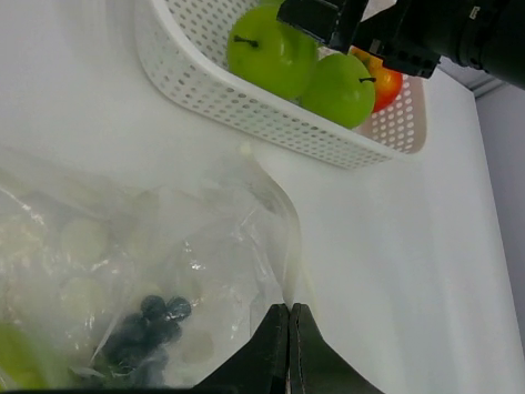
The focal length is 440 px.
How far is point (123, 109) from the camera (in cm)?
35.8
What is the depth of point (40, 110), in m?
0.315
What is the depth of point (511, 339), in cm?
71.1
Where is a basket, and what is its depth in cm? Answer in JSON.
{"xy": [173, 60], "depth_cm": 33.1}
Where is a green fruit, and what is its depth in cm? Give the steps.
Position in the image: (272, 54)
Endpoints: (232, 28), (313, 69)
Size in the image = √((313 − 232)² + (69 − 28)²) = 91 px
Physical size ≈ 7.7 cm
Distance = focal length × physical size / size in the image = 440 × 7.7 / 91 = 37.2 cm
